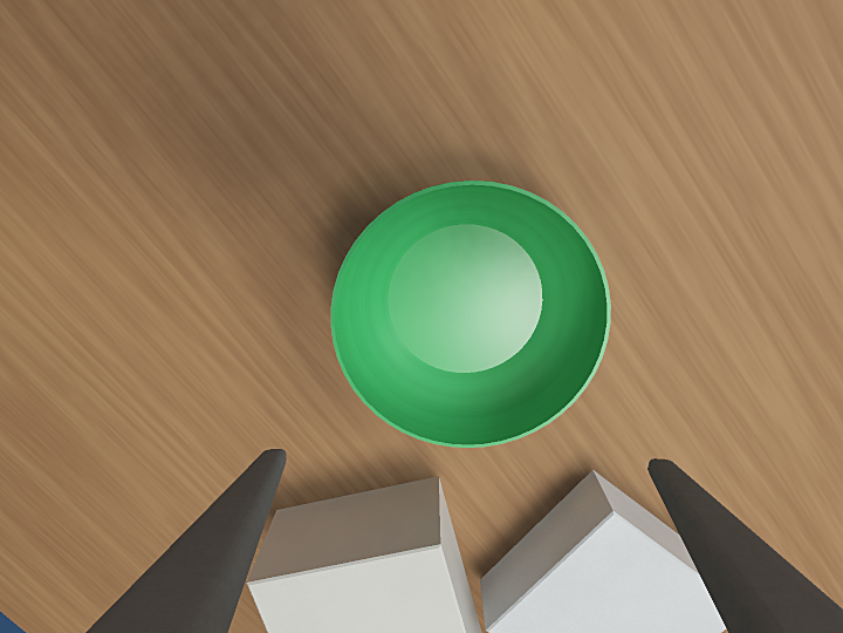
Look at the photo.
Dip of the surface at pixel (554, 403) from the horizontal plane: 81°
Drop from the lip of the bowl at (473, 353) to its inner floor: 2.7 cm
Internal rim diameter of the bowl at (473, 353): 9.0 cm
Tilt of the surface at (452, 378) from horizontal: 36°
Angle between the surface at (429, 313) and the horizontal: 0°
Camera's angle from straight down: 17°
